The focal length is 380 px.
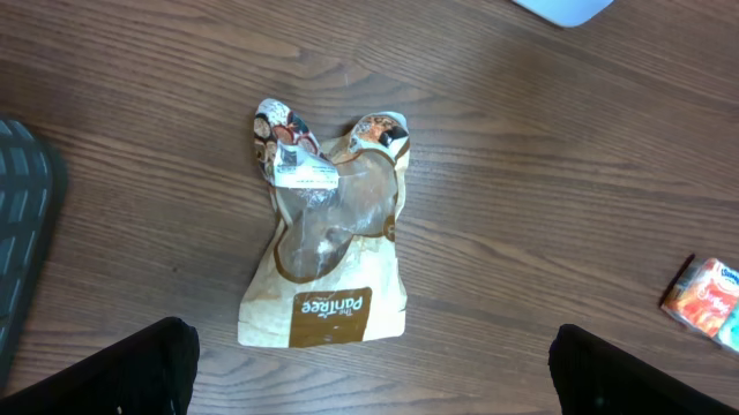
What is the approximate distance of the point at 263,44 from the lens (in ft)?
1.072

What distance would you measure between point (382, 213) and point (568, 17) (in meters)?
0.261

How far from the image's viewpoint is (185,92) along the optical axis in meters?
0.319

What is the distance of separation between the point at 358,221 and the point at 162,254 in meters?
0.175

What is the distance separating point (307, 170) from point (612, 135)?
1.067 feet

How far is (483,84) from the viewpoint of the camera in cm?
36.4

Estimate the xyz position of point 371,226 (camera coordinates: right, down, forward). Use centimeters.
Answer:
(0.0, 1.5, 32.4)

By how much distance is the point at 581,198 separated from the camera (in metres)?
0.392

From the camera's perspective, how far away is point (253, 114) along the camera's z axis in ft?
1.081

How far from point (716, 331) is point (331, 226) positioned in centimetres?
43.5

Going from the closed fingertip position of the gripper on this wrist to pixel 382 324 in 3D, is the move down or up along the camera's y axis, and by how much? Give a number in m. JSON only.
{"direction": "down", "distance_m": 0.075}

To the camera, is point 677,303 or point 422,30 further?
point 677,303

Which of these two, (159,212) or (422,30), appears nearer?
(159,212)

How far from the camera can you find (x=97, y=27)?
0.304 m

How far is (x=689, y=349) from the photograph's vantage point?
432 millimetres

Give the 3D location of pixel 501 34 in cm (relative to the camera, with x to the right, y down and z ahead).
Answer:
(12.7, -17.1, 36.3)

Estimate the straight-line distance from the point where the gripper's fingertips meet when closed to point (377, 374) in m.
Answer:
0.303

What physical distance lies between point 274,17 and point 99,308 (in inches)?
11.61

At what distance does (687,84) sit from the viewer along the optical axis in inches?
15.92

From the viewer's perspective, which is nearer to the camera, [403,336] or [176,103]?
[176,103]

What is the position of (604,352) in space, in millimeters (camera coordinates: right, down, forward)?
(48, 30, 77)

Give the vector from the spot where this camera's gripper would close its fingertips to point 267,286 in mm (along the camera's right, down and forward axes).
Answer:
(-86, 31, 218)

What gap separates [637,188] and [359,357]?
13.65 inches

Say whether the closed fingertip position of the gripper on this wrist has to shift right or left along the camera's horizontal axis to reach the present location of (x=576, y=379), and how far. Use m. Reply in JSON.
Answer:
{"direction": "right", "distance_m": 0.048}

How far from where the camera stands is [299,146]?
0.290 m
